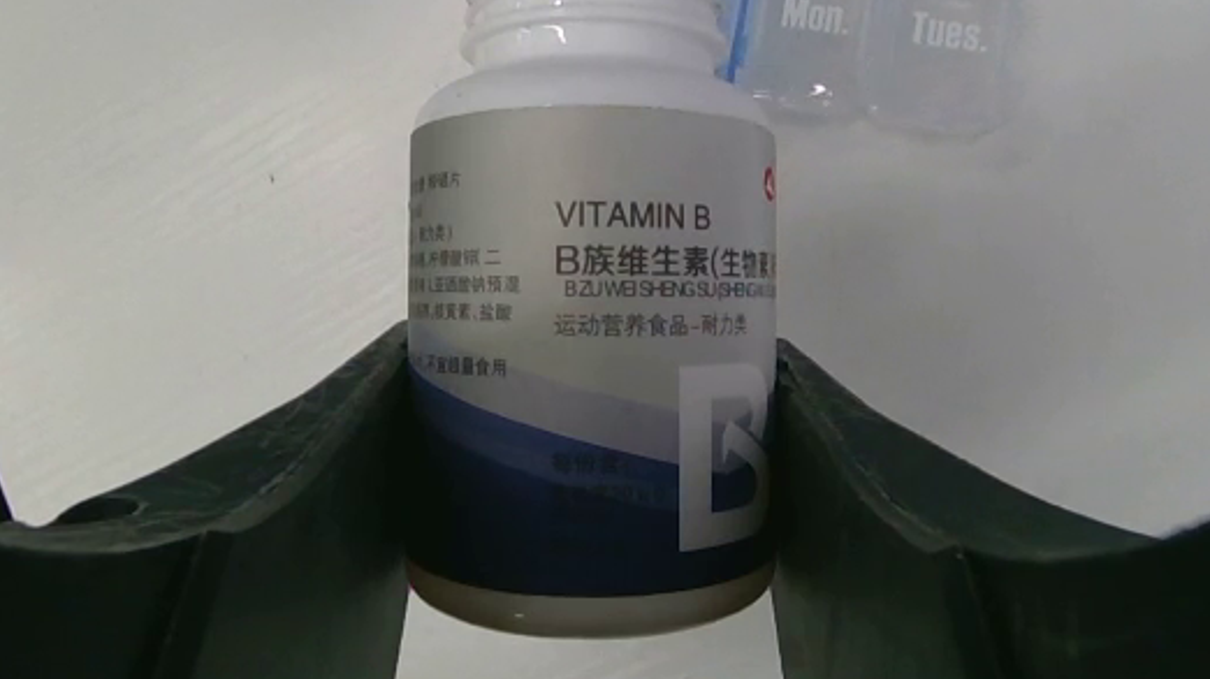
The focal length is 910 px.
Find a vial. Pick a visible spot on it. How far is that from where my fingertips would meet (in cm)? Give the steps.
Where the fingertips would meet: at (591, 354), depth ≈ 14.9 cm
Vial: at (592, 177), depth ≈ 10.4 cm
Ahead = object depth − fingertip depth = 10.4 − 14.9 = -4.5 cm
Right of the fingertips ≈ 0.1 cm
Down from the fingertips ≈ -2.6 cm
Distance = √(ahead² + right² + down²) = √((-4.5)² + 0.1² + (-2.6)²) = 5.2 cm
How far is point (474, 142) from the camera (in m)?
0.108
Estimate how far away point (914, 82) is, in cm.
21.8
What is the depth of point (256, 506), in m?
0.080
